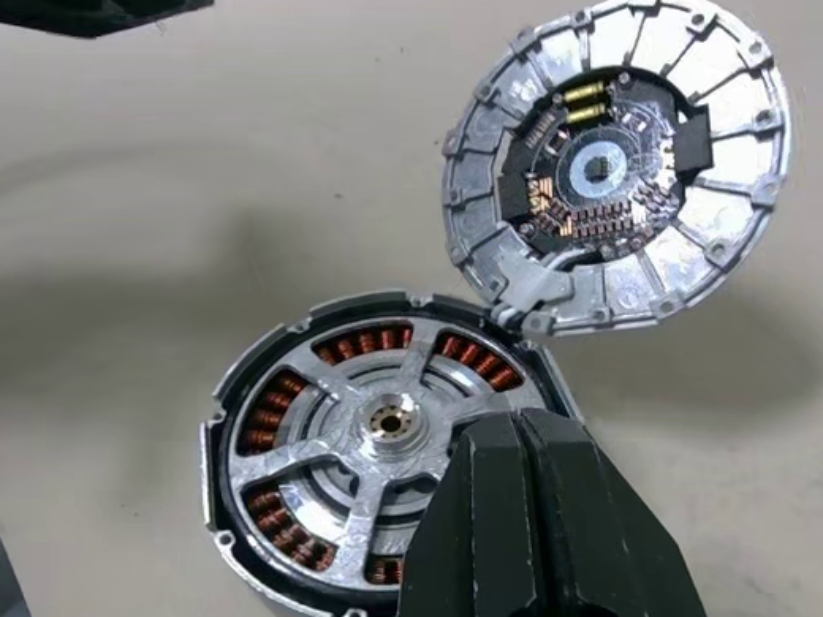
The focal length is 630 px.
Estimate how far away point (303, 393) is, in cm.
16.4
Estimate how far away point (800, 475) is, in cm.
18.1
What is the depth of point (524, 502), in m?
0.071
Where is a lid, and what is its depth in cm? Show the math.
Position in the image: (618, 152)
Edges: (447, 231), (787, 98)
Size in the image = sqrt((787 - 447)^2 + (231 - 98)^2) = 365 px
Actual size: about 9.0 cm
Distance from the camera = focal length * actual size / size in the image = 630 * 9.0 / 365 = 15.5 cm
